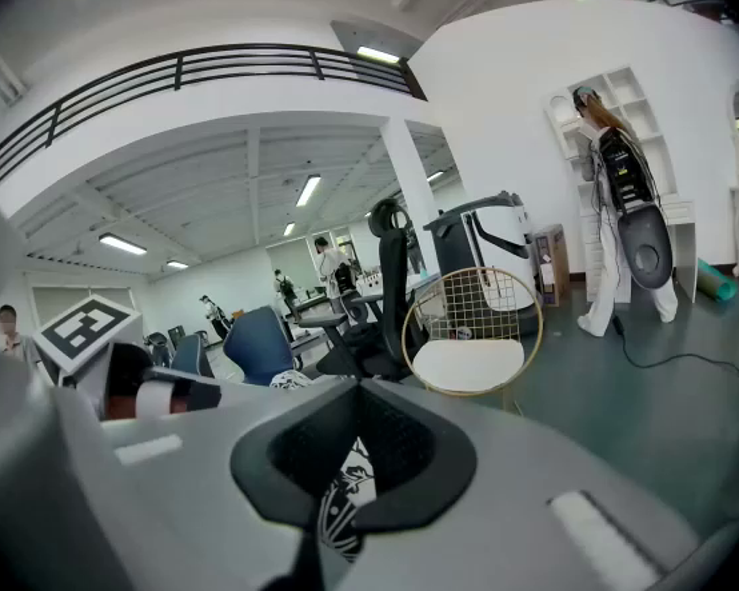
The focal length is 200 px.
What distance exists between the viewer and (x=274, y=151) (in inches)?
79.08

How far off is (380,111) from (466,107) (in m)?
1.121

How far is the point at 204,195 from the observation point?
2.176 m

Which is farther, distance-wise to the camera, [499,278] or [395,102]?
[395,102]

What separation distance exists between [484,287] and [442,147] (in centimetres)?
353.4

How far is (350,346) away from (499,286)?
108.2 centimetres

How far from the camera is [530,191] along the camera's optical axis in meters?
1.676

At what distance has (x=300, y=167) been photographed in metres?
2.628

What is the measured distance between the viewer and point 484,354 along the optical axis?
2.237 feet

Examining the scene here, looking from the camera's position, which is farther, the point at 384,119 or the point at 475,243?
the point at 384,119

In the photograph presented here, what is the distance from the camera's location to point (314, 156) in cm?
249.7

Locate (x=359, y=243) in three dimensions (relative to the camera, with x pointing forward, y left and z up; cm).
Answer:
(580.7, 29.0, 153.8)

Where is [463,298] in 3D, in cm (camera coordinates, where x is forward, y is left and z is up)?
(145.9, -71.3, -2.5)

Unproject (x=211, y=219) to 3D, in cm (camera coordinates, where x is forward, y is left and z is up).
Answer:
(296.9, 292.6, 138.2)

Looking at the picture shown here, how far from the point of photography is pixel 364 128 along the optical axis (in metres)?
2.193

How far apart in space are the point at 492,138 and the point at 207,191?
3.742m

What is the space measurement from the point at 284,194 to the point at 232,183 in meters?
1.176

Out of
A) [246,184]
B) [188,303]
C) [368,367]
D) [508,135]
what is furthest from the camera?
[188,303]

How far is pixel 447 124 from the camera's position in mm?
2093

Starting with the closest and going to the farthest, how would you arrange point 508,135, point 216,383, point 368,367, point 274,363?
point 216,383 → point 368,367 → point 274,363 → point 508,135

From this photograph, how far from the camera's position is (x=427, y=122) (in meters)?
2.063

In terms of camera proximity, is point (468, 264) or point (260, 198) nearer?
point (468, 264)

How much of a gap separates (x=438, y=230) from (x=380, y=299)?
0.700m
